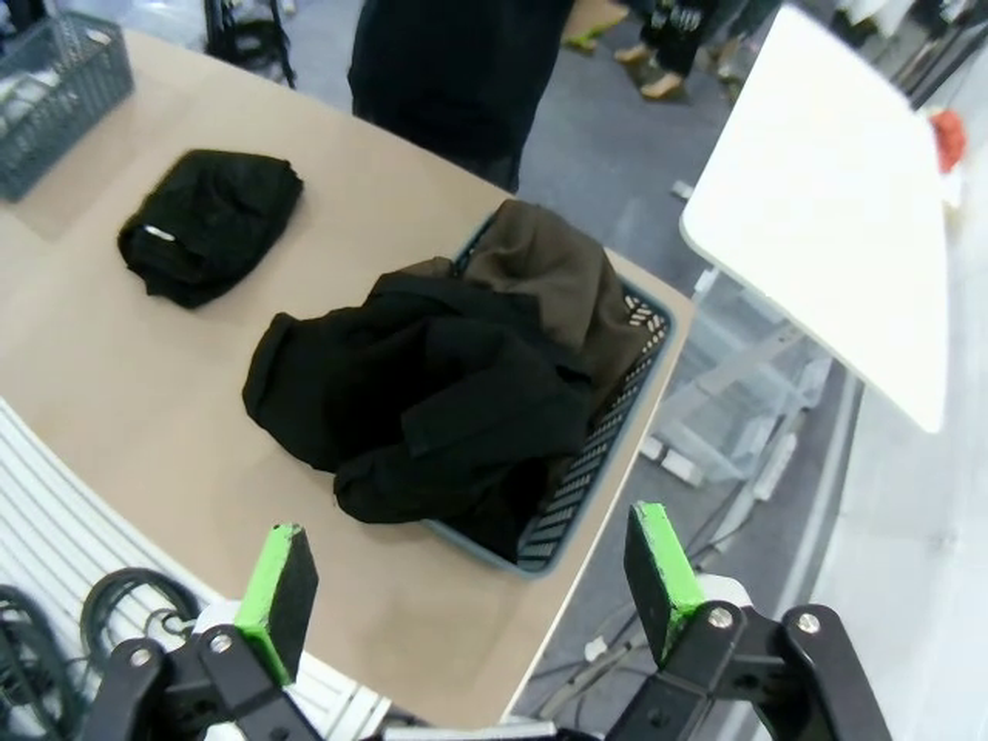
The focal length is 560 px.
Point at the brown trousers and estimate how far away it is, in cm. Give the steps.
Pixel: (548, 278)
Edges: (490, 220), (633, 364)
Span in the image = √((633 − 490)² + (364 − 220)²) = 203 px
Real span ≈ 19.2 cm
Depth = focal length × real span / span in the image = 560 × 19.2 / 203 = 53.0 cm
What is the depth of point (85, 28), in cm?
62.3
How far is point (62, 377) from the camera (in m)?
0.53
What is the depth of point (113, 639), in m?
0.55
